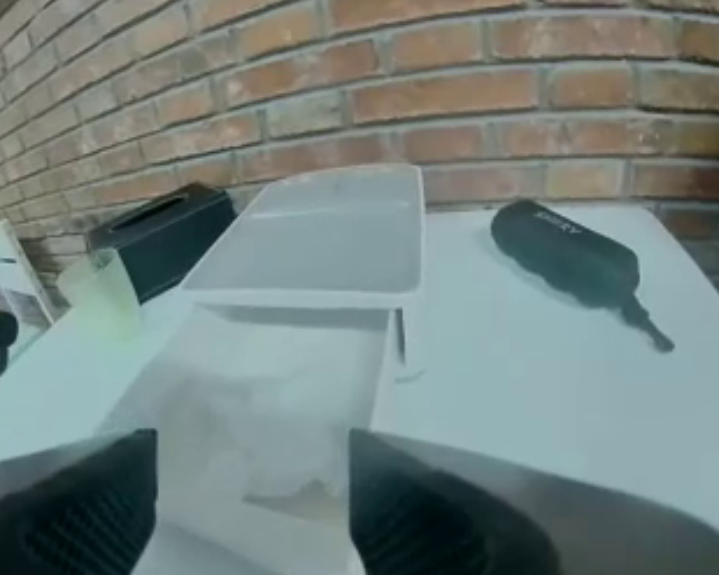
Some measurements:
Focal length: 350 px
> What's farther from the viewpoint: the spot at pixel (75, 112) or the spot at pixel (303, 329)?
spot at pixel (75, 112)
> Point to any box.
(266, 431)
